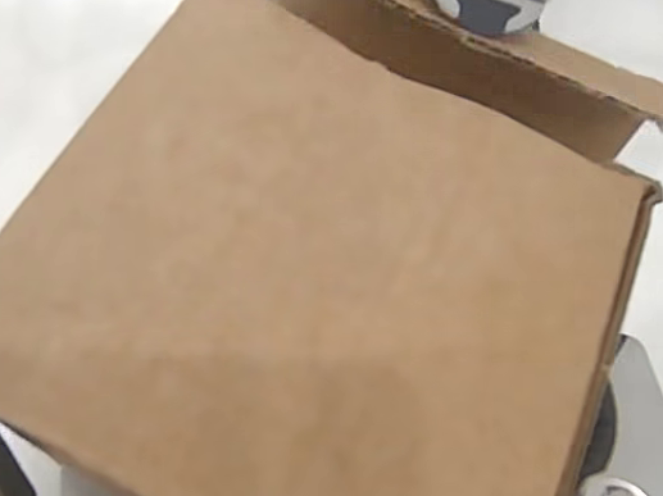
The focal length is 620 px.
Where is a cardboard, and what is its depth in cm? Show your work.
Pixel: (307, 299)
Edges: (82, 128), (598, 397)
Size in the image = sqrt((598 - 82)^2 + (397 - 128)^2) = 582 px
Real size ≈ 8.4 cm
Depth = focal length * real size / size in the image = 620 * 8.4 / 582 = 8.9 cm
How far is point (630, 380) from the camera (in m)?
0.099
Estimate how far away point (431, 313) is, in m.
0.085
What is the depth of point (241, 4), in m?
0.105
